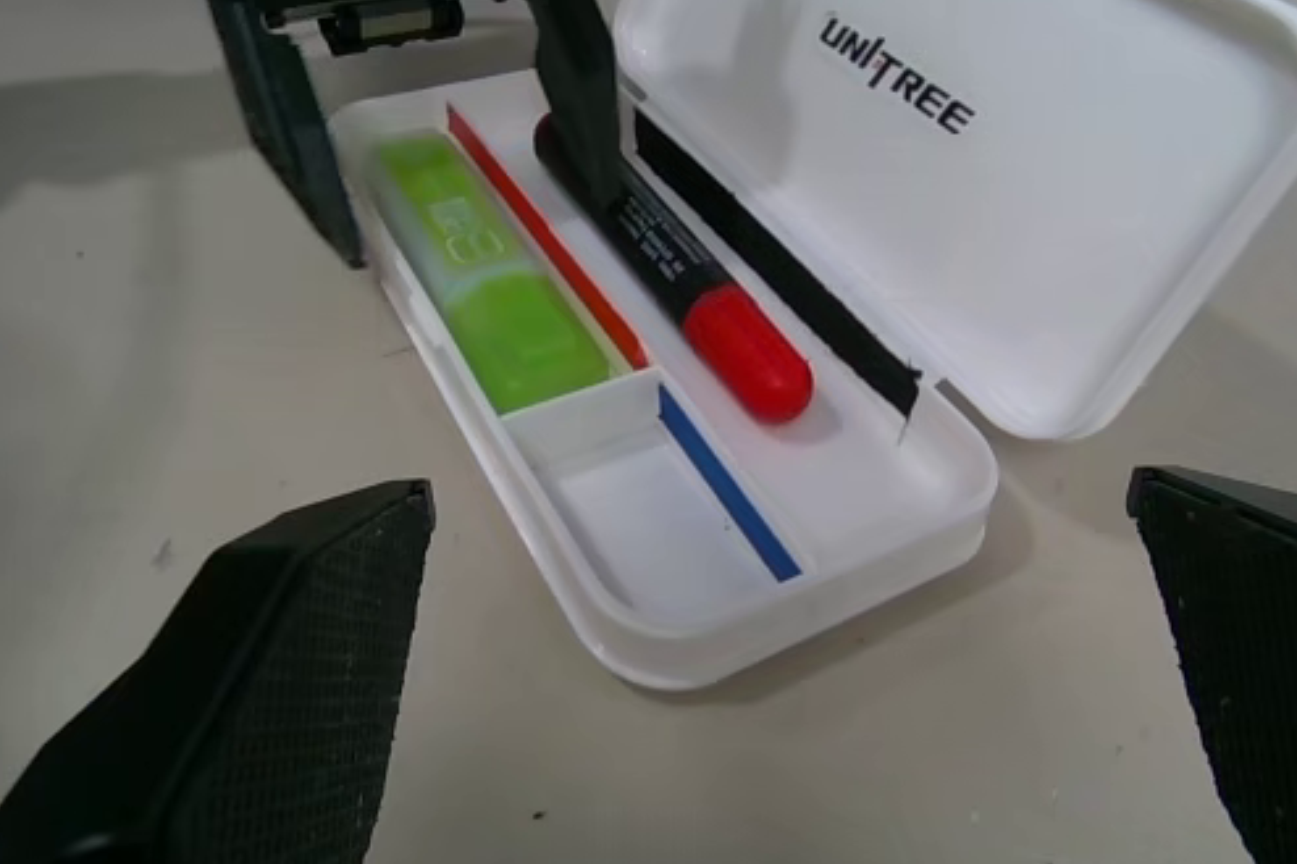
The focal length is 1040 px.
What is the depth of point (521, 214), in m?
0.262
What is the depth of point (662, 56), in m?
0.303
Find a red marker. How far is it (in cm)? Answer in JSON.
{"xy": [731, 334], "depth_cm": 22.5}
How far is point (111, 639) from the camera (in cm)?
18.8
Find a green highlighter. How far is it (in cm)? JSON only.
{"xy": [526, 347], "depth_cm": 22.4}
